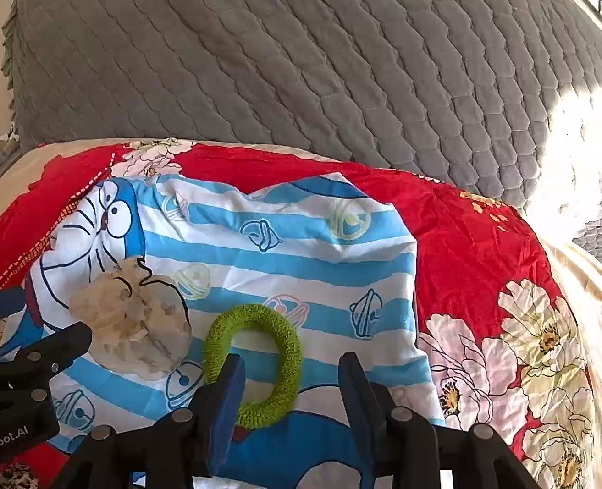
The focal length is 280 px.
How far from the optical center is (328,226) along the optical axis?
8.63 inches

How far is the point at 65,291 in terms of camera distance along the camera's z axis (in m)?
0.175

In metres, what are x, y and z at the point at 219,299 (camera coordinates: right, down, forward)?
(-0.063, 0.042, 0.208)

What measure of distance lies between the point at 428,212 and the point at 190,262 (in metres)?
0.260

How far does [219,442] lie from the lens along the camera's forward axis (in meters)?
0.066

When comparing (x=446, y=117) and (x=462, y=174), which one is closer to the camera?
(x=446, y=117)

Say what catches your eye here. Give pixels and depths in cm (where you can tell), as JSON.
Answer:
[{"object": "red floral quilt", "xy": [470, 260], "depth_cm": 26.0}, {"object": "green terry hair tie", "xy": [255, 362]}]

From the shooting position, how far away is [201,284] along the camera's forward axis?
21.7 cm

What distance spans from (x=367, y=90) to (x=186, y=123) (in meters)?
0.291

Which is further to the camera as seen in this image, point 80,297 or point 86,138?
point 86,138

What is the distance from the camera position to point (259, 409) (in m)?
0.145

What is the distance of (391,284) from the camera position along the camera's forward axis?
19.2cm

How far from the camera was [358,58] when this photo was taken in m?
0.342

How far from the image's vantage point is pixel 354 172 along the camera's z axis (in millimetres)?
345

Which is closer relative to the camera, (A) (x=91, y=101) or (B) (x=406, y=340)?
(B) (x=406, y=340)

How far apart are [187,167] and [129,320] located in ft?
0.749

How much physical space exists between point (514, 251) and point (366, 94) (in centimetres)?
29.9

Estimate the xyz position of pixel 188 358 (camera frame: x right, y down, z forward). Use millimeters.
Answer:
(-79, 77, 173)
